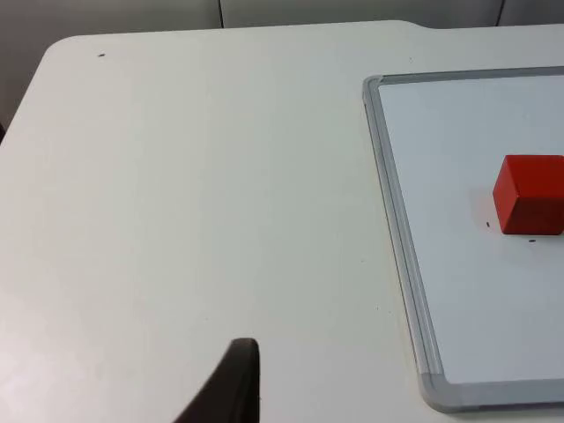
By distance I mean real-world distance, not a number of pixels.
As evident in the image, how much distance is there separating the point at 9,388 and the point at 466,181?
43.2 cm

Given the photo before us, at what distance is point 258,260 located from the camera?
481 mm

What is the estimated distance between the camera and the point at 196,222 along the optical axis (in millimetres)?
514

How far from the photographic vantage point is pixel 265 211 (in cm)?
52.0

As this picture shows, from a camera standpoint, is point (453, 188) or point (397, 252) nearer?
point (397, 252)

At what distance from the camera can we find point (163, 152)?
1.916 ft

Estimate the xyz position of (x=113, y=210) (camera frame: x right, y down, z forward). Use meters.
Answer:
(-0.168, -0.011, 0.529)

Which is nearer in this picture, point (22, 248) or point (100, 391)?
point (100, 391)

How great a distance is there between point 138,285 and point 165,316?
0.138ft

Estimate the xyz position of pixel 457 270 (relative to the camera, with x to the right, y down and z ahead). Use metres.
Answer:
(0.146, 0.042, 0.458)

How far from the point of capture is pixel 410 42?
27.66 inches

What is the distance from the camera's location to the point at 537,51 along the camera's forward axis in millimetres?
674

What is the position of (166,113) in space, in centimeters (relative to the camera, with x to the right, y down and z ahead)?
(-13.8, -12.6, 62.9)

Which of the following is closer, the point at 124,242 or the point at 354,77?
the point at 124,242

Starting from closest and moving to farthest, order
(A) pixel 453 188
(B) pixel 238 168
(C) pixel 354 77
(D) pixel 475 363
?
(D) pixel 475 363 < (A) pixel 453 188 < (B) pixel 238 168 < (C) pixel 354 77

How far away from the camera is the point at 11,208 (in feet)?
1.76

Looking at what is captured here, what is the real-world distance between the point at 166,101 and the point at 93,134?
3.62 inches

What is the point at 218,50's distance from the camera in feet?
2.34

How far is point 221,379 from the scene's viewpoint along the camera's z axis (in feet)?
0.31

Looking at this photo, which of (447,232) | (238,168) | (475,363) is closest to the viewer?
(475,363)

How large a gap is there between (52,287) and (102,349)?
8.3 cm

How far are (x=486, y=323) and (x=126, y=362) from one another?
0.28 meters

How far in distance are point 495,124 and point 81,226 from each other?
433 mm
